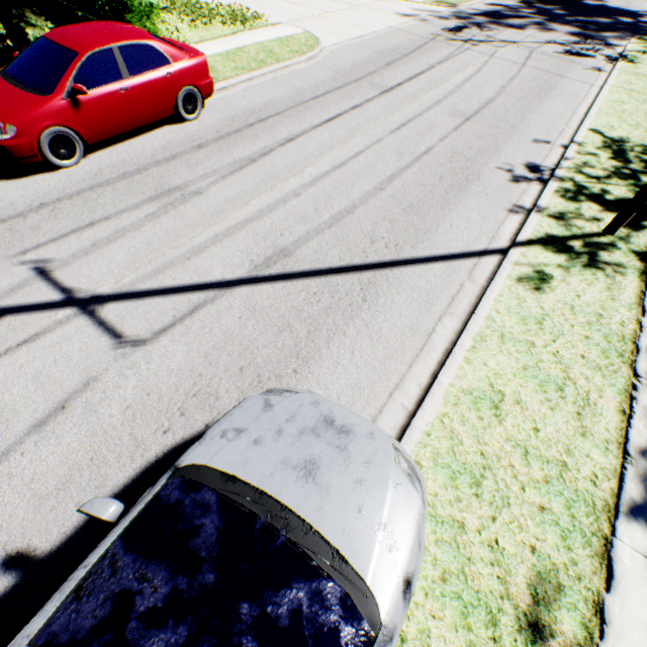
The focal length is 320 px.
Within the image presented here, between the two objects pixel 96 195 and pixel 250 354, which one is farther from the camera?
pixel 96 195

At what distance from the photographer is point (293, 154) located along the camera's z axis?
7305mm

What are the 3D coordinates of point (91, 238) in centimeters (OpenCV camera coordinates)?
(-374, -138, 521)

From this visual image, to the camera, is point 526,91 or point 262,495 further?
point 526,91

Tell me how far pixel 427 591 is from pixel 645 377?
404 centimetres

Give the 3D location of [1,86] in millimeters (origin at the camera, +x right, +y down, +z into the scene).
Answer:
(-5777, -4254, 5805)

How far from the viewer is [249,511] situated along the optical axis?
2.18m

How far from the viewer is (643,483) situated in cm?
348

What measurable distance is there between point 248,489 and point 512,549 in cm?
260

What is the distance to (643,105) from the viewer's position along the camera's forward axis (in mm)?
10766

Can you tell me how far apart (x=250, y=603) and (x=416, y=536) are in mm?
1146

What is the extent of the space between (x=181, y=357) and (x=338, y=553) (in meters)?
2.94

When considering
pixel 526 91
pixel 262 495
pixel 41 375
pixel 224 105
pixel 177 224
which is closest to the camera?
pixel 262 495

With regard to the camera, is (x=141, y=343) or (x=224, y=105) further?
(x=224, y=105)

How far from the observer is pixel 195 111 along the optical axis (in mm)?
7852

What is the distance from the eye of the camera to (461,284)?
5.25m

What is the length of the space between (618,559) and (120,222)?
775 centimetres

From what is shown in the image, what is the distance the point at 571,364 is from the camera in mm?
4328

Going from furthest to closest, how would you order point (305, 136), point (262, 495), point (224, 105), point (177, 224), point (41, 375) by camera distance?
point (224, 105) → point (305, 136) → point (177, 224) → point (41, 375) → point (262, 495)

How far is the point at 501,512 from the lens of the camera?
321cm

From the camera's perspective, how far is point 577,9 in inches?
847

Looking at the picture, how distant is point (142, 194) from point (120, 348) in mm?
3410

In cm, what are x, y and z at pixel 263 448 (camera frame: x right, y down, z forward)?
(-46, 96, 250)
